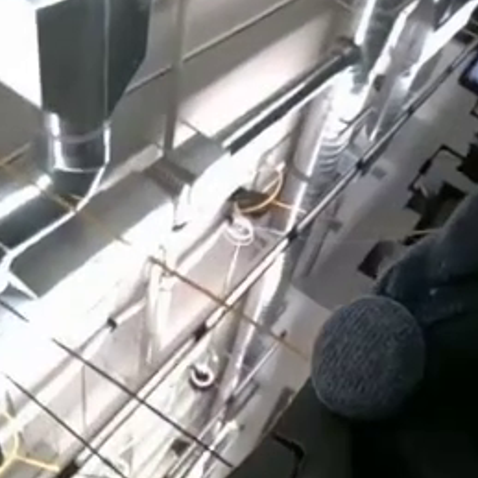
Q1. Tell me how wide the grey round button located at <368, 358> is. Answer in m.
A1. about 0.016 meters

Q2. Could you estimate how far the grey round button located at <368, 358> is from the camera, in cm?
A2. about 8.5 centimeters

